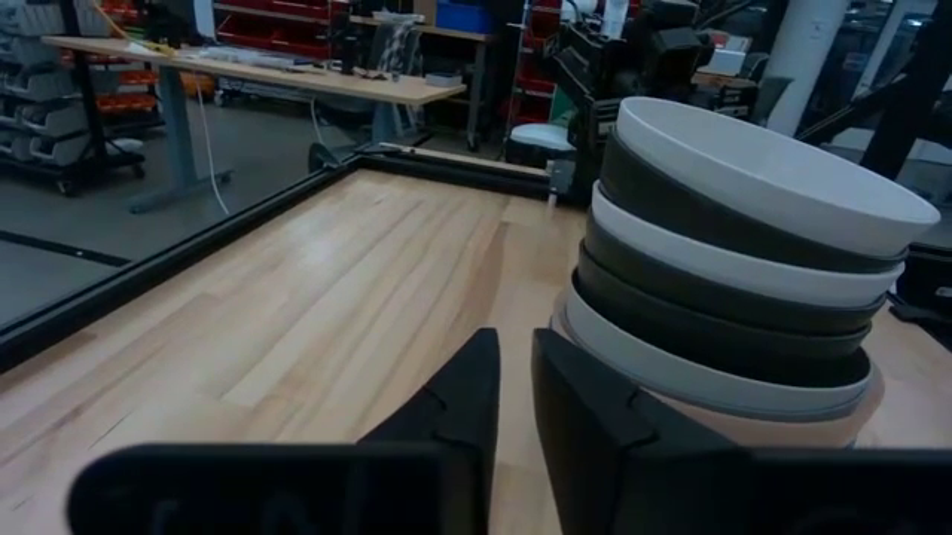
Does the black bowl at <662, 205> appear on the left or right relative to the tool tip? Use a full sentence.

The lateral correction needed for the black bowl at <662, 205> is to the right.

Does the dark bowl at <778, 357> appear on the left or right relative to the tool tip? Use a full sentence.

The lateral correction needed for the dark bowl at <778, 357> is to the right.

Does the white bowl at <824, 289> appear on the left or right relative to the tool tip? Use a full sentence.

The lateral correction needed for the white bowl at <824, 289> is to the right.

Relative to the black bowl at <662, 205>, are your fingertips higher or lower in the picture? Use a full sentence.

The fingertips are lower in the picture.

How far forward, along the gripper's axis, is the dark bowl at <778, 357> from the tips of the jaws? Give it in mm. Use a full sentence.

Projected onto the approach axis, the distance from the fingertips to the dark bowl at <778, 357> comes to 68 millimetres.

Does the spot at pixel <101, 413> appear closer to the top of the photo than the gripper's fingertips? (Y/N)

N.

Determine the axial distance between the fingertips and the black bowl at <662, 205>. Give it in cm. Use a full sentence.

Only counting the approach direction, the black bowl at <662, 205> is forward of the fingertip plane by 8.9 centimetres.

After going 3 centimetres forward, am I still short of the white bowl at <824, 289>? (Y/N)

Y

